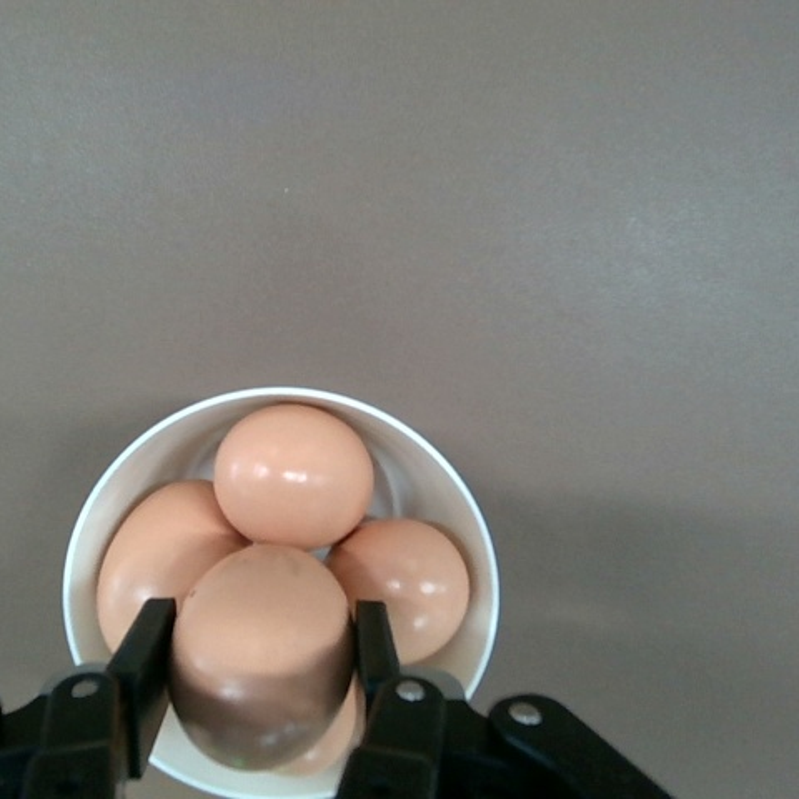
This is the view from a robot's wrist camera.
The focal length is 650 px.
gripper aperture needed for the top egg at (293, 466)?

~4.2 centimeters

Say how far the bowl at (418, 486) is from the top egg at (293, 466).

~4.4 centimeters

